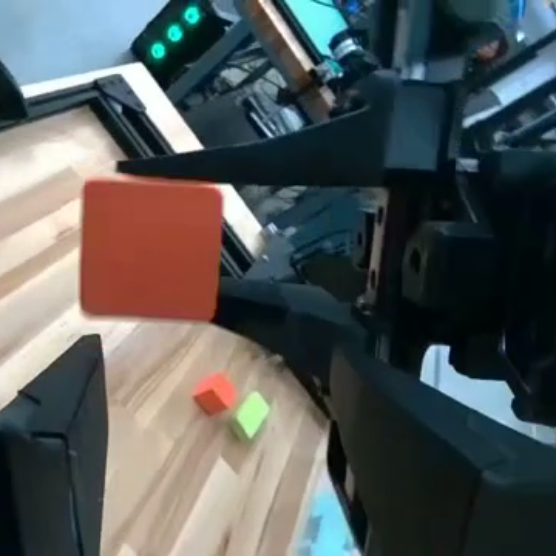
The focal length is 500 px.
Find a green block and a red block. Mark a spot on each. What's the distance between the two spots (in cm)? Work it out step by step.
Green block: pixel (250, 414), depth ≈ 59.1 cm
Red block: pixel (213, 391), depth ≈ 54.4 cm
Gap across the image ≈ 5.8 cm
Depth gap = 59.1 - 54.4 = 4.7 cm
Distance = √(gap across the image² + depth gap²) = √(5.8² + 4.7²) = 7.5 cm
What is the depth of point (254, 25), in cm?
153.2
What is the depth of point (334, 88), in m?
1.61
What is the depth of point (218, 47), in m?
1.65
